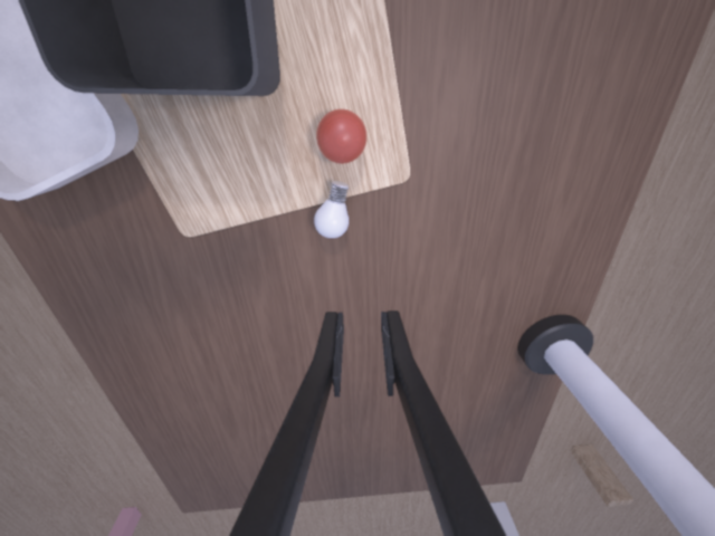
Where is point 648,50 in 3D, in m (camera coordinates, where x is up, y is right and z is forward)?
(0.186, 0.249, 0.264)

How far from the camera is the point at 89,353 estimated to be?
38.3 centimetres

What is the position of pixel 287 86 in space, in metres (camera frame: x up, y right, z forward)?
(0.152, -0.058, 0.258)

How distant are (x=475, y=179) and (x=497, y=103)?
0.067 m

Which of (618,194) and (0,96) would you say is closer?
(0,96)

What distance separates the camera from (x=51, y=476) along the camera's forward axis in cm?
188.9

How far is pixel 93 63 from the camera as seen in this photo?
0.205m

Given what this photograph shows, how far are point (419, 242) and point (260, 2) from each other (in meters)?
0.238

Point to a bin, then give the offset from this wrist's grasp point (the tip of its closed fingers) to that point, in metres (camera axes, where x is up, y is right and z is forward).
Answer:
[158,46], offset (0.192, -0.155, 0.110)

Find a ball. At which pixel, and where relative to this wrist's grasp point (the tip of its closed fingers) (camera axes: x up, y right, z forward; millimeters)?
(341, 136), offset (124, -15, 113)

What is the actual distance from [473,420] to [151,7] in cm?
61.7

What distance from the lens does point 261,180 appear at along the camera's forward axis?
29.3 cm

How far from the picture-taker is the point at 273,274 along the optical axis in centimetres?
34.6

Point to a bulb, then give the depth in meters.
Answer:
(333, 212), 0.283 meters

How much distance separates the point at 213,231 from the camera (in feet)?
1.041

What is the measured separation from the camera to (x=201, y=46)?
0.783 ft

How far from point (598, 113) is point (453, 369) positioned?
33.7cm

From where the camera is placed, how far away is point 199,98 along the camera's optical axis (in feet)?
0.846

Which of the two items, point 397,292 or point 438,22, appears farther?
point 397,292

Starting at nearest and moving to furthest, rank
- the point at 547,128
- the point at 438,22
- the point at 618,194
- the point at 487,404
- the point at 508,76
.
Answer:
the point at 438,22
the point at 508,76
the point at 547,128
the point at 618,194
the point at 487,404
